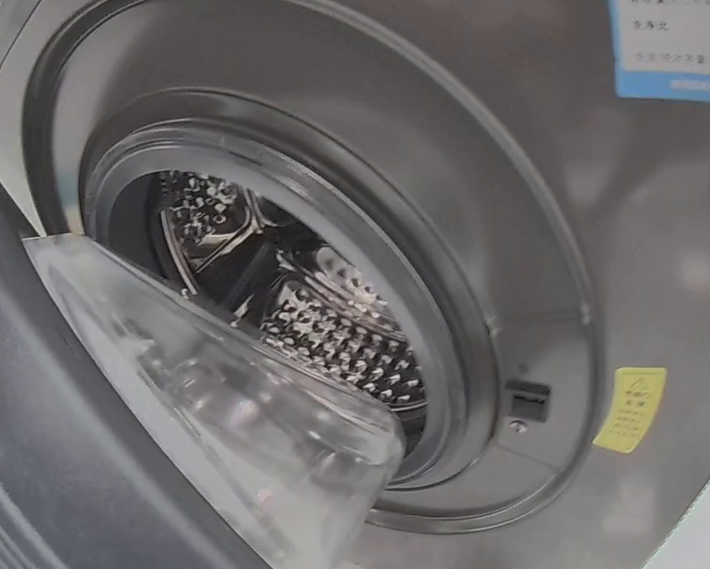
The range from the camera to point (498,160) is 5.2 inches.
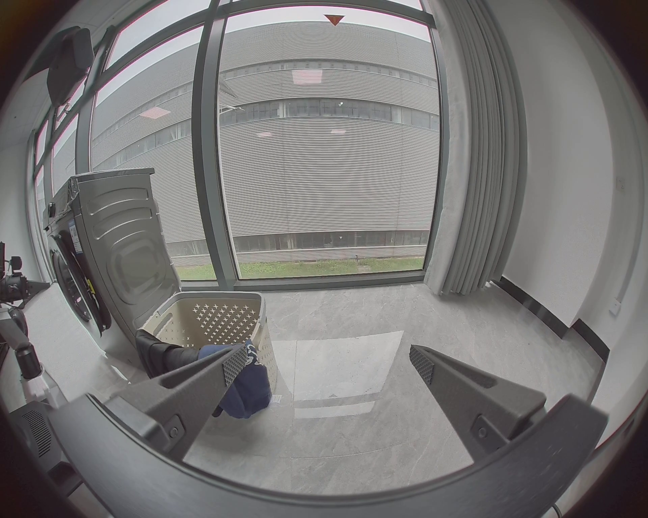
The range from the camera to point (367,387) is 22.1 inches.
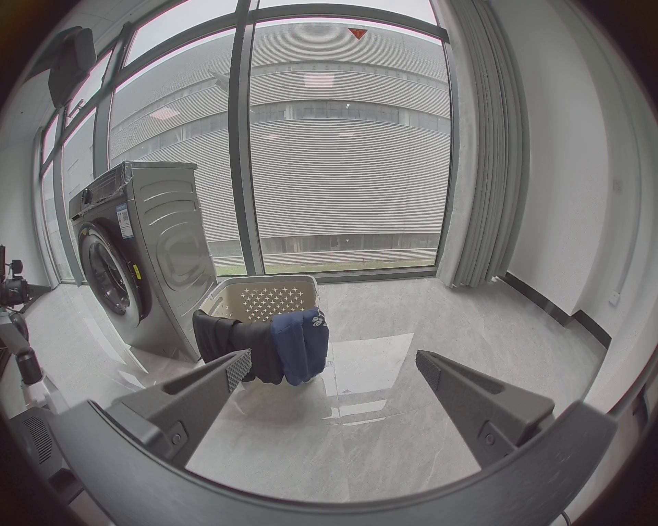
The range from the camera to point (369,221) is 49.0 inches.
